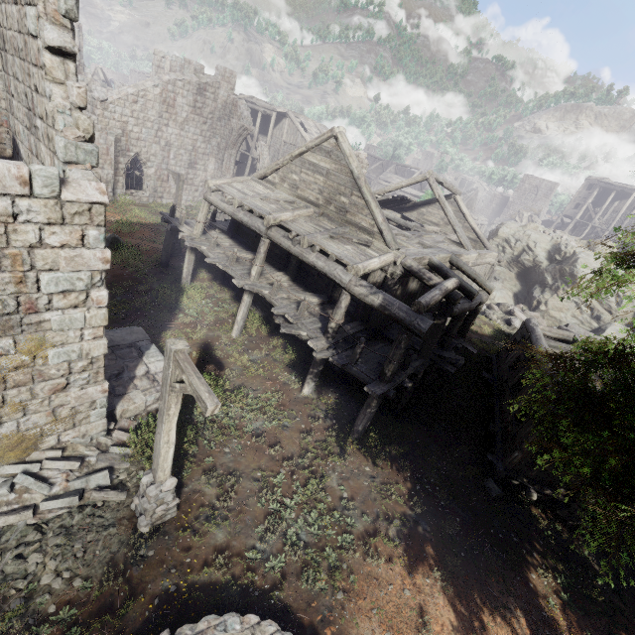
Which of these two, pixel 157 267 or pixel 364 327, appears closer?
pixel 364 327

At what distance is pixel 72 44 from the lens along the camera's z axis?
525 centimetres

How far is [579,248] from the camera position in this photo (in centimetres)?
2633

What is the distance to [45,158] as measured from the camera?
620cm

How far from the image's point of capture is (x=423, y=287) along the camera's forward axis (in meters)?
14.1

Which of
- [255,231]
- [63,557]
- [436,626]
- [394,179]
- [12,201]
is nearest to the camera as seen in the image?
[12,201]

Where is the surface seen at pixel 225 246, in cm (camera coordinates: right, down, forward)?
(-445, -344, 1538)

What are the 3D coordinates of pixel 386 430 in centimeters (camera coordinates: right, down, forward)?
(252, 411, 1159)

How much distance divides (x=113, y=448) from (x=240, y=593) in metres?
4.62

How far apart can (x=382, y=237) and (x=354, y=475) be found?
8144 millimetres

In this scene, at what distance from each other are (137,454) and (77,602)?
9.73 feet

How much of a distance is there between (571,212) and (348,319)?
5334cm

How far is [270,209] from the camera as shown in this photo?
12.9 m

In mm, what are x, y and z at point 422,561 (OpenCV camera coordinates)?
(2622, 6102, 7953)

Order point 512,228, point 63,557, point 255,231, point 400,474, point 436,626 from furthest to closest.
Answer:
point 512,228 → point 255,231 → point 400,474 → point 436,626 → point 63,557

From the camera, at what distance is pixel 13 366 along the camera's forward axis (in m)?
5.93

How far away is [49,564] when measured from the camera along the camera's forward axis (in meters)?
6.09

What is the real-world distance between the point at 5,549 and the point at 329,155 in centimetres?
1436

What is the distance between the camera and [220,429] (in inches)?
385

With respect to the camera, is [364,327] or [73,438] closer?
[73,438]

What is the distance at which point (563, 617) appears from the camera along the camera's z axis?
7664 mm

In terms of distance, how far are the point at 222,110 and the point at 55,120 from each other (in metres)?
26.9

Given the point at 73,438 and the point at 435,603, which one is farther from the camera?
the point at 73,438
